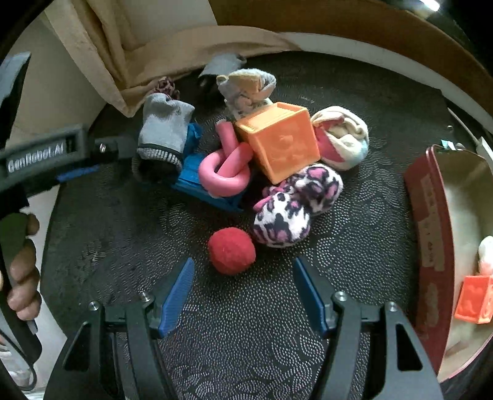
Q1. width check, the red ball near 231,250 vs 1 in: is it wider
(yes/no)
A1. yes

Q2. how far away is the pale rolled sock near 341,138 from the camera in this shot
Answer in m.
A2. It's roughly 0.151 m from the lens.

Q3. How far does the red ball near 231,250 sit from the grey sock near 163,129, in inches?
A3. About 5.1 in apart.

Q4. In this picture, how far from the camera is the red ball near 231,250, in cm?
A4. I'd say 14.4 cm.

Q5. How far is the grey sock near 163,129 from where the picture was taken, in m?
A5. Around 0.160 m.

